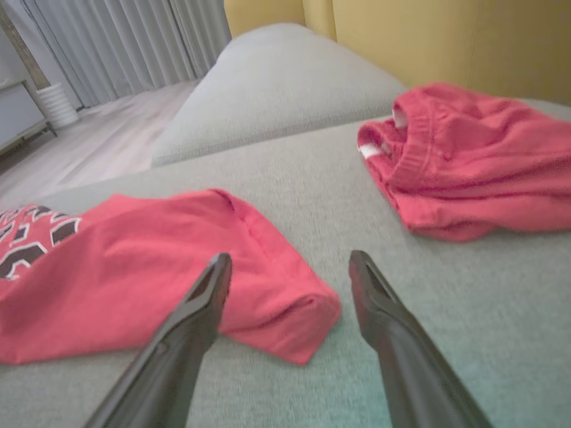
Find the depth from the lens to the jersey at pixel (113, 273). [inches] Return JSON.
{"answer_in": 6.8}
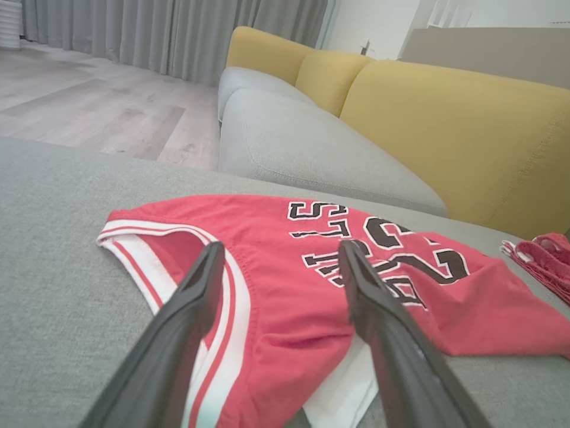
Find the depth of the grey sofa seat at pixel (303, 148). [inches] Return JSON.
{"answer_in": 27.8}
